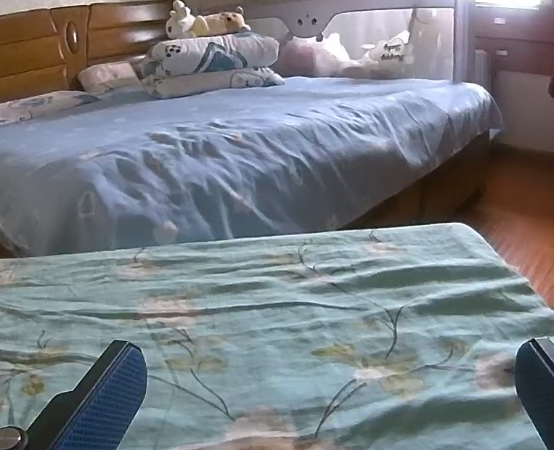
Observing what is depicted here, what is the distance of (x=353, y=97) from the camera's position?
4.516ft

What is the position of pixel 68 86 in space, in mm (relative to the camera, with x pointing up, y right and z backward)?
(762, -1190, -2248)

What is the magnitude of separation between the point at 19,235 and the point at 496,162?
2395 millimetres

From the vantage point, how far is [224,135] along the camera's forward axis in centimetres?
76.8

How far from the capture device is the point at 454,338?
12.63 inches

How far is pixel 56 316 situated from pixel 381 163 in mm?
794

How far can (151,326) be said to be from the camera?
0.375m

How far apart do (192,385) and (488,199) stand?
6.098 ft

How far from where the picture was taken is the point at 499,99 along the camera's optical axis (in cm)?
240.0

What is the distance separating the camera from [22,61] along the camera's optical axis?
6.597 ft

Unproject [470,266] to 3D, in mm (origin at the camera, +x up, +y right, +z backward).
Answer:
(-42, 187, -406)

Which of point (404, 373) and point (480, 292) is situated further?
point (480, 292)

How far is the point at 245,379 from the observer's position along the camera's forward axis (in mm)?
307

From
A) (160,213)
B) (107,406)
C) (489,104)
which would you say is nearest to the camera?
(107,406)

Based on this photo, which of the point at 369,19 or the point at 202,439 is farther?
the point at 369,19

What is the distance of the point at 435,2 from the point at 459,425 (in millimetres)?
2004

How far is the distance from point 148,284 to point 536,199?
1909 millimetres

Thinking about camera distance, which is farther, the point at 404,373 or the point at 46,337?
the point at 46,337

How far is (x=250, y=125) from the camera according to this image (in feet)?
2.759

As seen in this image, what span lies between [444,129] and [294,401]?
1.219 metres

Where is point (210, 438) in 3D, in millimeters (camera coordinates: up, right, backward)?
(-132, -45, -257)

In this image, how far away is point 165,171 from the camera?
2.151ft

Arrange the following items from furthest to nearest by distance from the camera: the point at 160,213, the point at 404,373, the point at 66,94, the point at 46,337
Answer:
1. the point at 66,94
2. the point at 160,213
3. the point at 46,337
4. the point at 404,373
